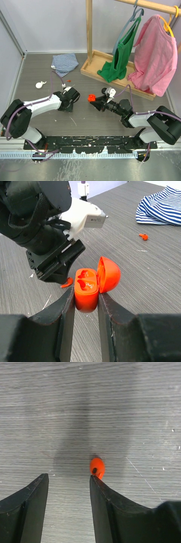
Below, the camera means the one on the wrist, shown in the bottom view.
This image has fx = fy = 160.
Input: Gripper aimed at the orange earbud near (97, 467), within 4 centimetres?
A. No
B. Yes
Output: B. Yes
